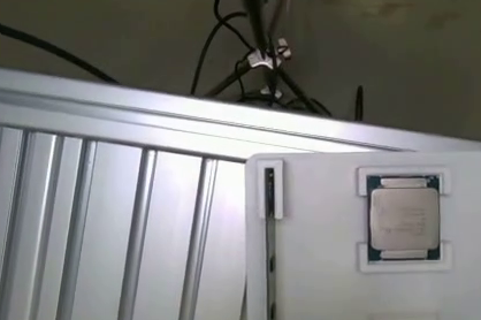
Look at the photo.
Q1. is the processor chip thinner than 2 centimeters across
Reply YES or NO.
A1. NO

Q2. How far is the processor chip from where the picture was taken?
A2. 27.6 centimeters

